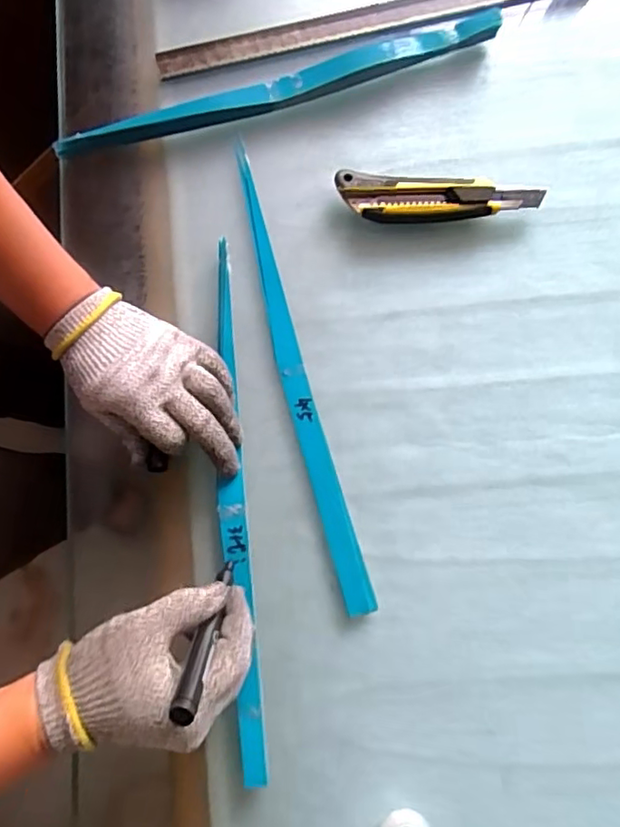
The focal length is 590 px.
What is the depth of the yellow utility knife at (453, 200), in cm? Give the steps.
Opposite edges: (336, 191), (541, 204)
Actual size parallel to the image plane ≈ 16.8 cm
Apparent size = √((541 - 336)² + (204 - 191)²) = 205 px
Distance from the camera = focal length × actual size / apparent size = 590 × 16.8 / 205 = 48.4 cm
